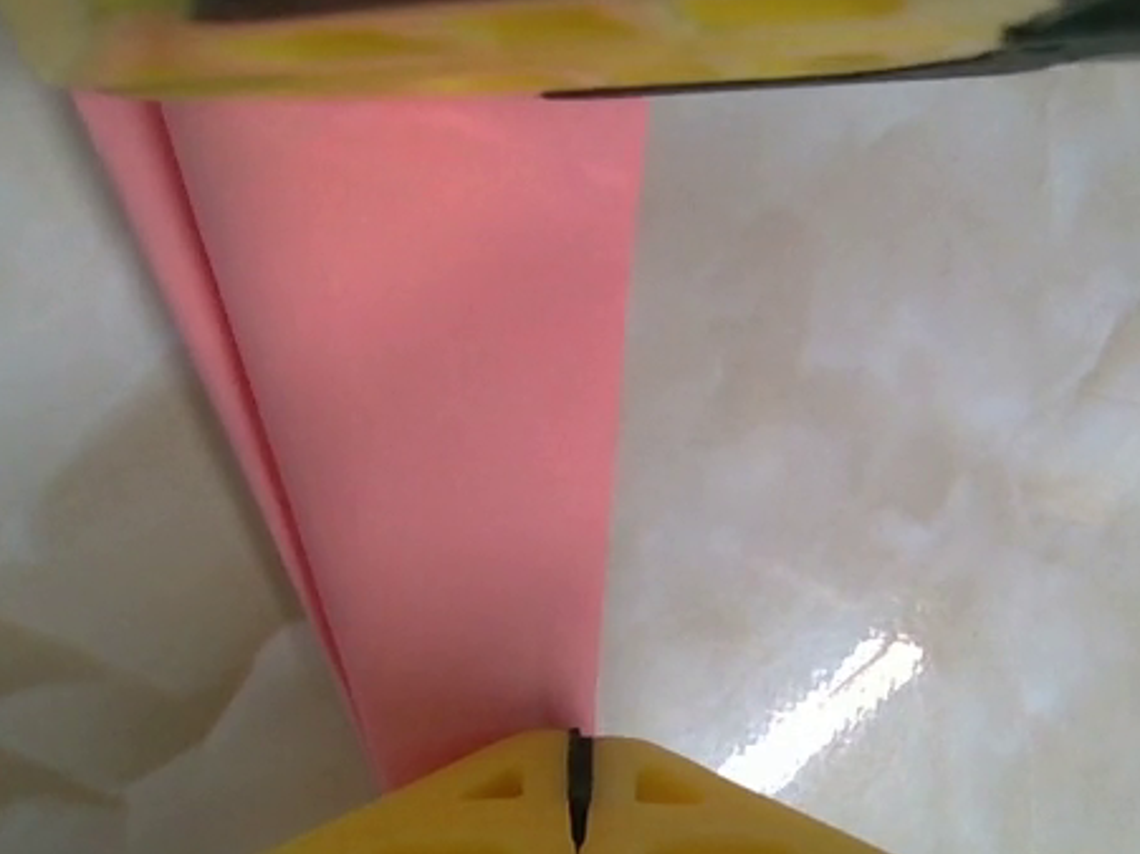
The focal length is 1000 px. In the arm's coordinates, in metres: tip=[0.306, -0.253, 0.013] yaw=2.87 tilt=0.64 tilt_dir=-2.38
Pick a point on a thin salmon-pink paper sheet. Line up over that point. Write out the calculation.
Thin salmon-pink paper sheet: at (395, 274)
Going straight down, the gripper lands at: (565, 788)
Gap right in the picture ≈ -0.018 m
Gap up in the picture ≈ 0.048 m
Picture right, in the arm's axes = (cos(yaw), sin(yaw)) = (cos(2.87), sin(2.87)) = (-0.963, 0.268)
Picture up, in the arm's axes = (-sin(yaw), cos(yaw)) = (-0.268, -0.963)
Move = gap right × picture right + gap up × picture up = -0.018 × (-0.963, 0.268) + 0.048 × (-0.268, -0.963) = (0.004, -0.051) m
New position = tip + move = (0.306, -0.253) + (0.004, -0.051) = (0.310, -0.304) m
Distance to move = √(0.004² + (-0.051)²) = 0.051 m
Lined up to begin with (within 0.02 m)? 0.051 ≥ 0.02, so no
